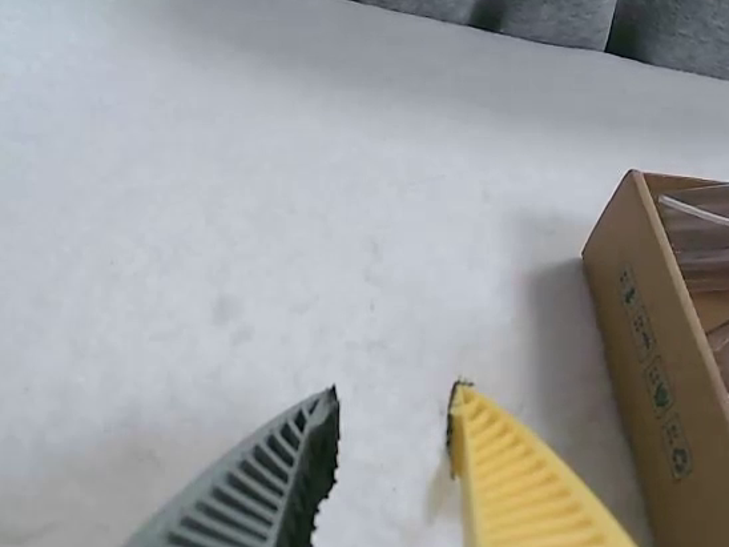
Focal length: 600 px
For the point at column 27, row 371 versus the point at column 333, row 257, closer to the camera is the point at column 27, row 371.
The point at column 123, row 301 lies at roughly 21 centimeters from the camera.
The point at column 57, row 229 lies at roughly 22 centimeters from the camera.
